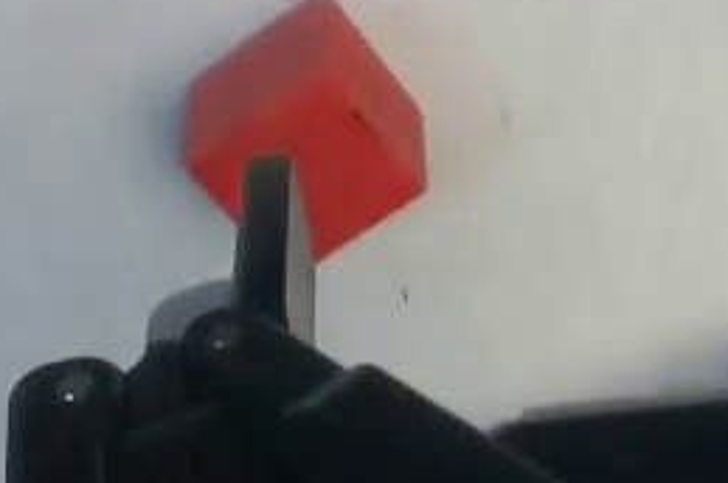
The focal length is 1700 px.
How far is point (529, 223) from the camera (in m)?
0.535
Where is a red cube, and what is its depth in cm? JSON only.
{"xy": [304, 88], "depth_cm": 45.1}
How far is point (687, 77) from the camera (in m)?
0.508
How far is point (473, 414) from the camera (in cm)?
57.8
